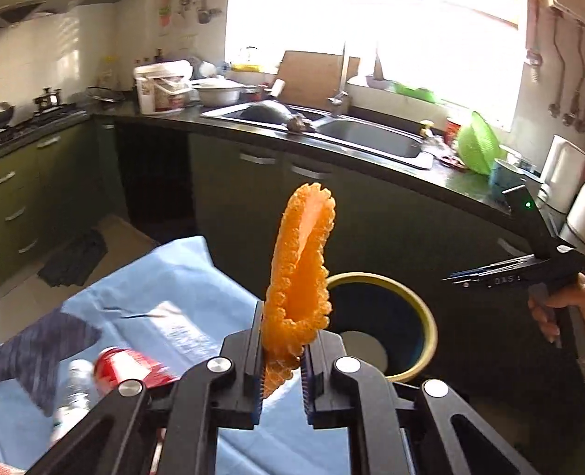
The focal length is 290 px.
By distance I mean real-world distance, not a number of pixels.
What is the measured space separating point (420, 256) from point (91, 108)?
1882 millimetres

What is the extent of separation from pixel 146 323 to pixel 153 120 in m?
0.95

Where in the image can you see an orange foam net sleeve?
[302,271]

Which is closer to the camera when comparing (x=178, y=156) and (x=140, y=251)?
(x=178, y=156)

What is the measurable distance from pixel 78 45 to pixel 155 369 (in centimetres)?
227.6

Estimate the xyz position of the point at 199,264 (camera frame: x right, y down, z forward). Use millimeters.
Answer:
(-146, 42, 430)

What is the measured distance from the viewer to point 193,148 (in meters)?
0.96

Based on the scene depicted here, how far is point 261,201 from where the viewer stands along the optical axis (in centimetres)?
93.1

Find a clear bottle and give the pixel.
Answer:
(73, 396)

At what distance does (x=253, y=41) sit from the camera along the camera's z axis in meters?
1.28

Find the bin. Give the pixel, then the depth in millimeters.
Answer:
(380,322), 548 millimeters

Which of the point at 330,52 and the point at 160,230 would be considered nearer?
the point at 330,52

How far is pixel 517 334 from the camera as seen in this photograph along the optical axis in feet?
2.20

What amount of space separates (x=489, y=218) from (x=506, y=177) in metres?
0.12

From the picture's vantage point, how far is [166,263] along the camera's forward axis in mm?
408

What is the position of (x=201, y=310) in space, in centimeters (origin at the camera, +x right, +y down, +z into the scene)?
(-12.3, 9.9, 36.6)

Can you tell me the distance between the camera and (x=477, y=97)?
90.4cm

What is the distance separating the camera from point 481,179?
0.71 metres

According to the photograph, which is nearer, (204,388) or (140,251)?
(204,388)

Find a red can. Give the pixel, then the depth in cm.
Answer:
(130, 369), 22.7 cm

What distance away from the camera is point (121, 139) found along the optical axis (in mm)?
1184
